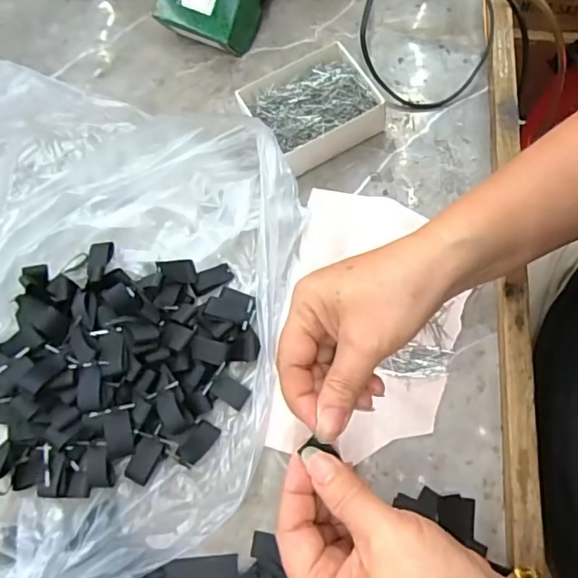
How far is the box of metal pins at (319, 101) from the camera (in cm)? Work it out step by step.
Edge pixels: (246, 114), (352, 56)
True size: about 10.2 cm
Size in the image = sqrt((352 - 246)^2 + (114 - 56)^2) = 121 px
Focal length: about 530 px
Depth = focal length * true size / size in the image = 530 * 10.2 / 121 = 44.7 cm
